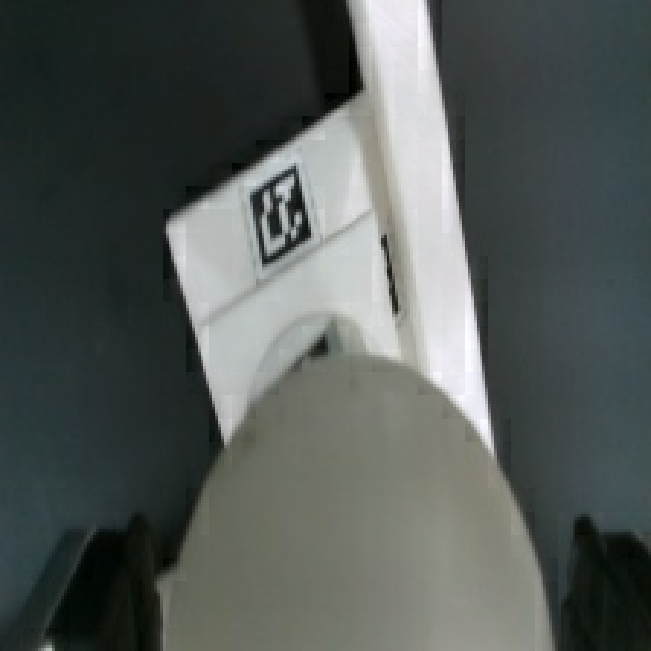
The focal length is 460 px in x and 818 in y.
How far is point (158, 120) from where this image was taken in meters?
0.183

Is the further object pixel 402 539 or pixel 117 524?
pixel 117 524

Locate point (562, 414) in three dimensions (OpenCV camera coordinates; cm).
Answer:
(11.4, 2.6, 22.6)

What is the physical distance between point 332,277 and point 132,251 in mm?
98

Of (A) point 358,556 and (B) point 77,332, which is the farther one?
(B) point 77,332

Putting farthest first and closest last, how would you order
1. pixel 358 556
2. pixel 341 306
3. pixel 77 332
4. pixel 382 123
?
pixel 77 332 → pixel 382 123 → pixel 341 306 → pixel 358 556

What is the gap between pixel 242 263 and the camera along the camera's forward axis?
17.5cm

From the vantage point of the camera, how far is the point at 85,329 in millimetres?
192

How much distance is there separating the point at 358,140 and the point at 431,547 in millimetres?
128

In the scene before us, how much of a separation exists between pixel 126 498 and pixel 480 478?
17.9 cm

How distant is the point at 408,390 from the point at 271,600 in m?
0.028

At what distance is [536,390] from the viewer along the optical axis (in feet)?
0.728

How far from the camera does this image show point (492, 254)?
0.684ft

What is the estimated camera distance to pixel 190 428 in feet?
0.668

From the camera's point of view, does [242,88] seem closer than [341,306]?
No

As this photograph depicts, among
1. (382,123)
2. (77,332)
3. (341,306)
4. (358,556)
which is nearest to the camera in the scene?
(358,556)

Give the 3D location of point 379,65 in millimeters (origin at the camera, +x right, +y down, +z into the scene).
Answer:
(17, -50, 160)

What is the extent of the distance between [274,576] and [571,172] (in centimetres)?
19.2

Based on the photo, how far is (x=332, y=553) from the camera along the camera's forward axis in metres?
0.065

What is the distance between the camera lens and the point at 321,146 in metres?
0.179

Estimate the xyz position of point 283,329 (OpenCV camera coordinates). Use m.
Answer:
(-0.014, 0.002, 0.136)

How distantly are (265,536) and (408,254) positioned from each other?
0.386ft

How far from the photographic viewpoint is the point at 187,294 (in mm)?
183
